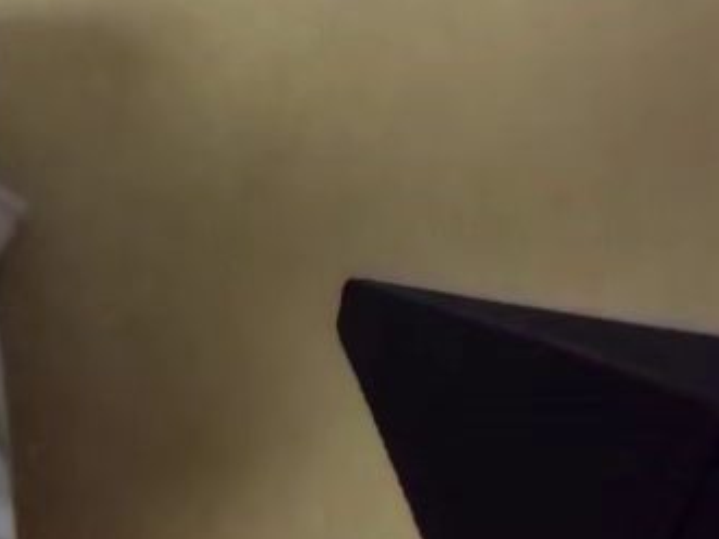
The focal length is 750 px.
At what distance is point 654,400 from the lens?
0.060 metres

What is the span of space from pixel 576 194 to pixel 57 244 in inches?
5.64

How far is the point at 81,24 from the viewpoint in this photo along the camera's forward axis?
0.173 metres

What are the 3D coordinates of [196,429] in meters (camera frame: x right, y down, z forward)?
(-0.035, 0.037, 0.166)

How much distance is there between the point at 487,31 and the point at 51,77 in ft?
0.415

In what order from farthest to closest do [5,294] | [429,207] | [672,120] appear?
[672,120]
[429,207]
[5,294]

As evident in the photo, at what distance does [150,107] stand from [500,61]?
10.3cm

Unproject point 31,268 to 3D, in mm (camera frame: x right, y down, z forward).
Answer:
(-74, 1, 159)

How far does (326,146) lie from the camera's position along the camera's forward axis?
0.189 metres

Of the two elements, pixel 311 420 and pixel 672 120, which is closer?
pixel 311 420

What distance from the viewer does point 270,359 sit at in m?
0.174

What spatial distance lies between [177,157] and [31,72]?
43mm

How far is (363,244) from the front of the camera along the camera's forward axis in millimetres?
188

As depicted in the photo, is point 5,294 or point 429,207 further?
point 429,207

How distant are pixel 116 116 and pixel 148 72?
0.57 inches

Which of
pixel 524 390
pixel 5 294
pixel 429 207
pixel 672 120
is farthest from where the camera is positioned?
pixel 672 120

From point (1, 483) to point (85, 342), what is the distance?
43mm

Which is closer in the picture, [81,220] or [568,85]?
[81,220]

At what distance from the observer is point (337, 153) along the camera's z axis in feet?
0.623

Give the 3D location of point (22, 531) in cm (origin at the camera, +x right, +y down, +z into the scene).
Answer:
(-6.9, 6.2, 14.8)

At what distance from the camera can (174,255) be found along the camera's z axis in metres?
0.171

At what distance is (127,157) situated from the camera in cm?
17.1

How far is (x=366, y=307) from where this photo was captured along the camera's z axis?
0.355ft
